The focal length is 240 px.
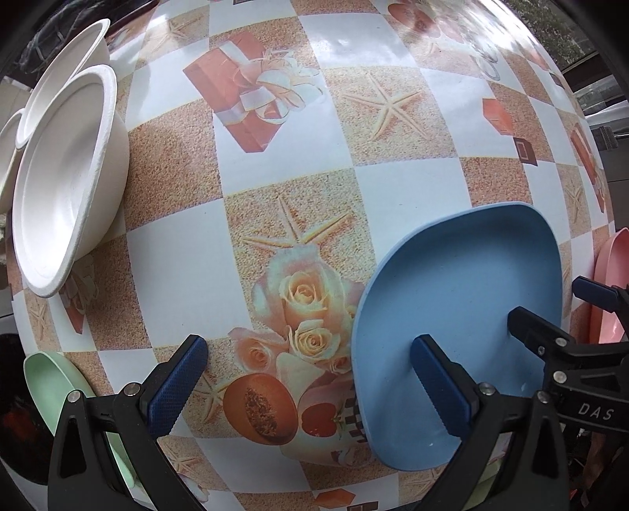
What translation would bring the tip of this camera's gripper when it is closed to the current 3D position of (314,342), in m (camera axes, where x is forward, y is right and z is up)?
(-0.025, 0.003, 0.001)

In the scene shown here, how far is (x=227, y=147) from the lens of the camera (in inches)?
3.83

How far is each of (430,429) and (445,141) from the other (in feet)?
0.526

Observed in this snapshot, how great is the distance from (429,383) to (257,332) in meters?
0.078

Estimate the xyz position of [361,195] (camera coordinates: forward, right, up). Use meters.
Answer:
(0.100, 0.023, 0.031)

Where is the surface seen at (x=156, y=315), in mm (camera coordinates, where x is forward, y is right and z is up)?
(103, -76, -24)

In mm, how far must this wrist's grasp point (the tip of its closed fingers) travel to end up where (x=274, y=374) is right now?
32

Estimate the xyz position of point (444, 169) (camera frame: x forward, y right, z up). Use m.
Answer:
(0.098, 0.067, 0.048)

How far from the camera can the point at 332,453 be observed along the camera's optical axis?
113 mm

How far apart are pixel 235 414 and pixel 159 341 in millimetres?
56

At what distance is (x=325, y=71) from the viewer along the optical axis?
9.4cm

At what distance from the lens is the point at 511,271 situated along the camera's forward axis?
105mm

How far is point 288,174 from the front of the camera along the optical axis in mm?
99

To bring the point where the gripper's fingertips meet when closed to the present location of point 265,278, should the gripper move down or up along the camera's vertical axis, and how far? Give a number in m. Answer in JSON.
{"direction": "up", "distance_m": 0.030}

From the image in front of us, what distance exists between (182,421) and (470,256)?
0.187m

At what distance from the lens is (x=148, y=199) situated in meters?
0.098

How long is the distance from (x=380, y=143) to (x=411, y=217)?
0.121 ft

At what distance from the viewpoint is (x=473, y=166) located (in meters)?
0.098

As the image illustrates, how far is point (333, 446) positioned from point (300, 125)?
6.71 inches

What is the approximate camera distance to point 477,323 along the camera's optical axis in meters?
0.107

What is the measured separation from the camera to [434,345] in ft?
0.293

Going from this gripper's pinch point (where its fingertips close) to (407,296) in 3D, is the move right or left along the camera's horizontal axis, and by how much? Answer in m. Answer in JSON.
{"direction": "right", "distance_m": 0.045}
